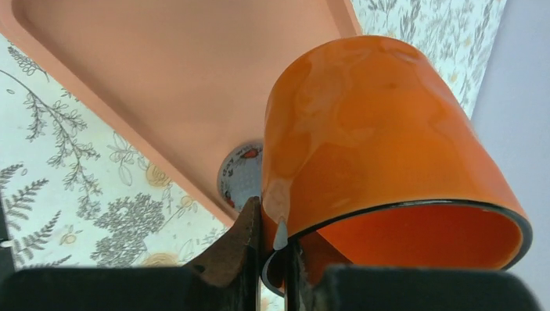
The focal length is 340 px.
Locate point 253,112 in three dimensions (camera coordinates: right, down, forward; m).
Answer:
(-0.020, -0.041, 0.324)

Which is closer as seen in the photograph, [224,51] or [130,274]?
[130,274]

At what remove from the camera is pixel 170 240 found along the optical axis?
33.5 centimetres

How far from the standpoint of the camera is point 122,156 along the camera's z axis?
0.919 feet

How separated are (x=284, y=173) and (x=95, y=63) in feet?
0.619

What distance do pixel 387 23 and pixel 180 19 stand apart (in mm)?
270

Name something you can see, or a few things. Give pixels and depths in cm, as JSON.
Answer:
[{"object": "mug", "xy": [363, 142], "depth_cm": 10.2}]

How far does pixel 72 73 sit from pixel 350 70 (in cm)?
18.1

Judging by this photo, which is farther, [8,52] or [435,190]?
[8,52]

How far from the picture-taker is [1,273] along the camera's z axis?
10.06 inches

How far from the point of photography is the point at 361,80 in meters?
0.118

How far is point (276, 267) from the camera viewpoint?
101 mm

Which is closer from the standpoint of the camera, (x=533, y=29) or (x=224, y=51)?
(x=224, y=51)

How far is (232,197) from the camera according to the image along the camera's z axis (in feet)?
1.002

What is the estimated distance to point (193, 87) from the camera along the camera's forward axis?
281 mm

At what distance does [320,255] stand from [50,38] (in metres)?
0.223

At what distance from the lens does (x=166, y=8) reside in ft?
0.816

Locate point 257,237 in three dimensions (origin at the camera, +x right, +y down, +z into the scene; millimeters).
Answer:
(-5, 23, 94)
